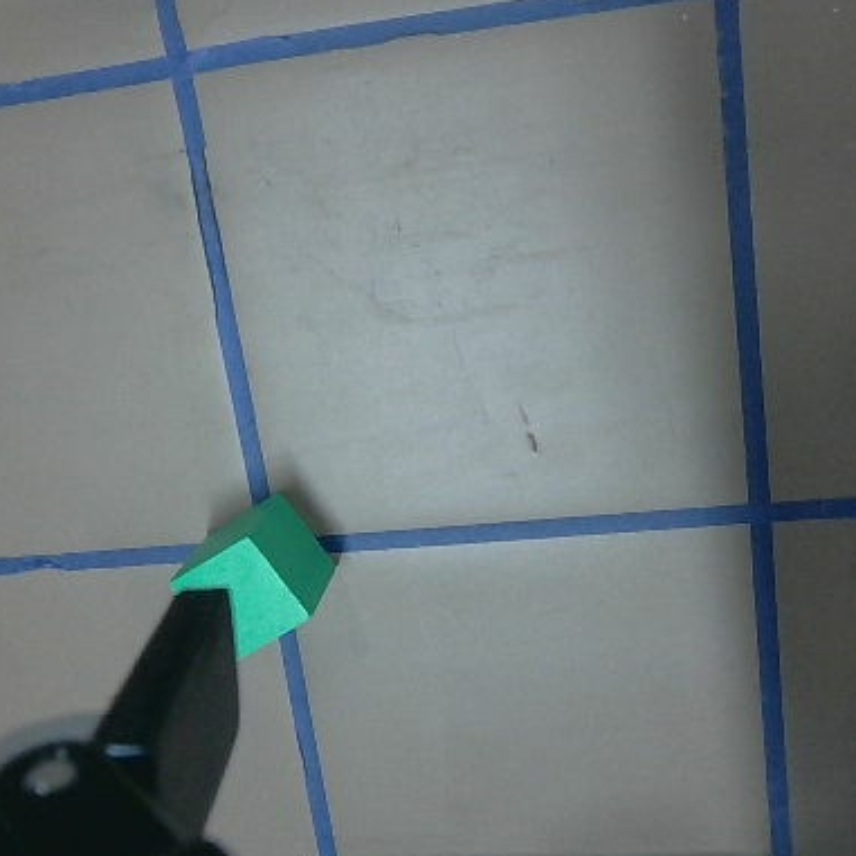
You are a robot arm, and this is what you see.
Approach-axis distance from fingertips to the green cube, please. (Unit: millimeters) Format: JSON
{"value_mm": 290}
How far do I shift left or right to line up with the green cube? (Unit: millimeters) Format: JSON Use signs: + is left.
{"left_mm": 111}
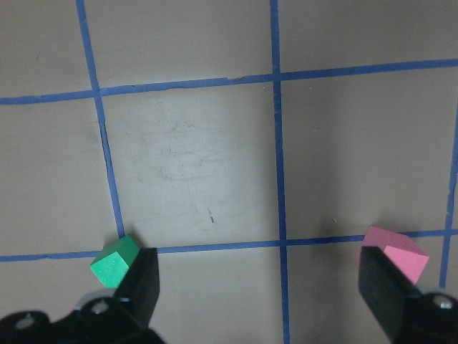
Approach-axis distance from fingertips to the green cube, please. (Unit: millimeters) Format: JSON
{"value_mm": 266}
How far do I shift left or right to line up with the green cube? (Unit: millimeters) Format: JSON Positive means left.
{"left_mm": 186}
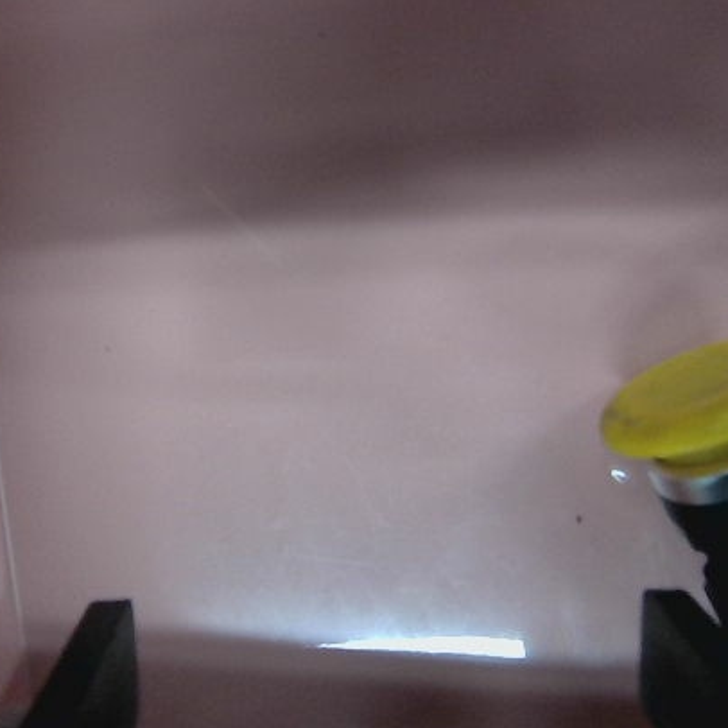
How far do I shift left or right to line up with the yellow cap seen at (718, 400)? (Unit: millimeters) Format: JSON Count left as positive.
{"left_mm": -55}
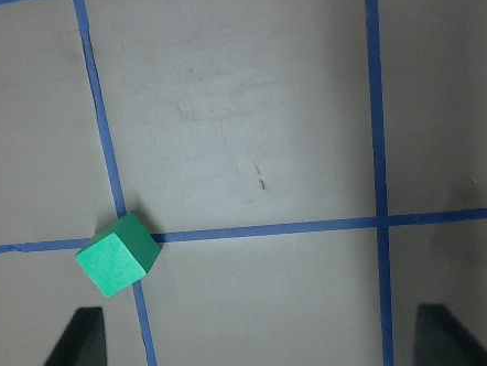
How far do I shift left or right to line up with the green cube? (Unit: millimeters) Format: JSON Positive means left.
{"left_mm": 104}
